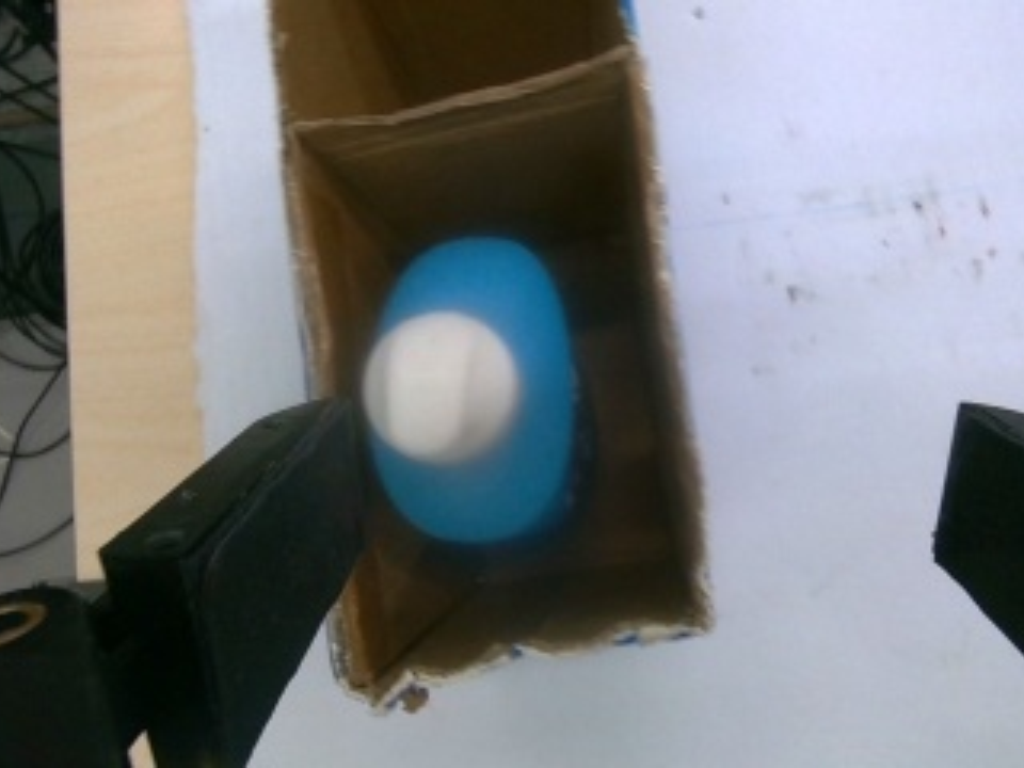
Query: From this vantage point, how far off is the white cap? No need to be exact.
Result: 14 centimeters
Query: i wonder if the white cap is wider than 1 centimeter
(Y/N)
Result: Y
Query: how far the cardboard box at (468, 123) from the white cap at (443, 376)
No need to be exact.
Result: 9 centimeters
